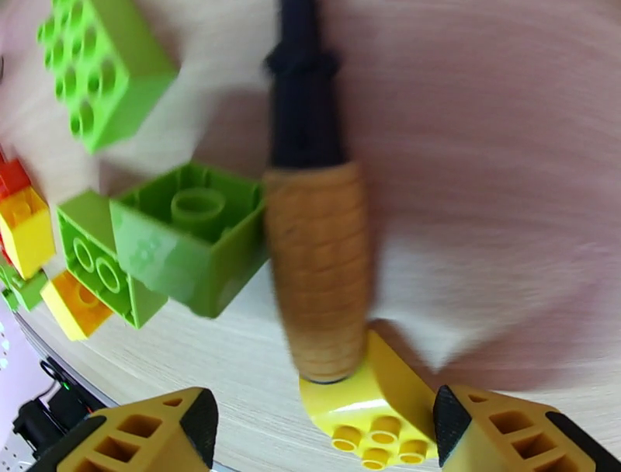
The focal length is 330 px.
how much sideways and how much vertical for the gripper to target the screwdriver
Answer: 0.3 centimetres to the left; 5.0 centimetres up
What's the sideways correction so the jaws line up with the slanted yellow brick?
Answer: 1.0 centimetres to the right
